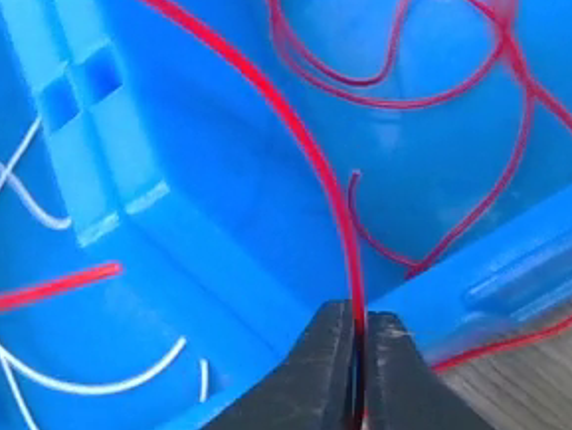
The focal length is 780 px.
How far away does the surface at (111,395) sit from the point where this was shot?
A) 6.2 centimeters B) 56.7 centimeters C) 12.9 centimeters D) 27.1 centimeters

D

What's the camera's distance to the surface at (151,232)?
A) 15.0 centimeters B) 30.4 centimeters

A

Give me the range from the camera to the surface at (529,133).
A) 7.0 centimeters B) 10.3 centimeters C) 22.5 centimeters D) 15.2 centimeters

C

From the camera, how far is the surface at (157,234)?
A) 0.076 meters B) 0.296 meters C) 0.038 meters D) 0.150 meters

D

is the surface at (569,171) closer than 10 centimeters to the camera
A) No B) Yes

A

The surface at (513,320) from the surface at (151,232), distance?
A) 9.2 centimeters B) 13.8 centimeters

A

